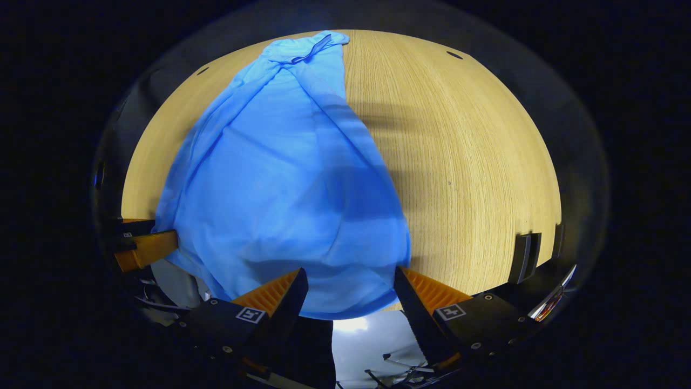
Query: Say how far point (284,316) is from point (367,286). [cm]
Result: The distance from point (284,316) to point (367,286) is 7.8 centimeters.
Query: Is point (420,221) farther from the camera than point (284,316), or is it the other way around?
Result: For point (420,221) versus point (284,316), the deeper object is point (420,221).
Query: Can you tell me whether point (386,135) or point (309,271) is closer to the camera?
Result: Looking at point (386,135) and point (309,271), the camera sits closer to point (309,271).
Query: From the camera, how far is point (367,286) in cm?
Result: Point (367,286) appears at a camera distance of 13.3 centimeters.
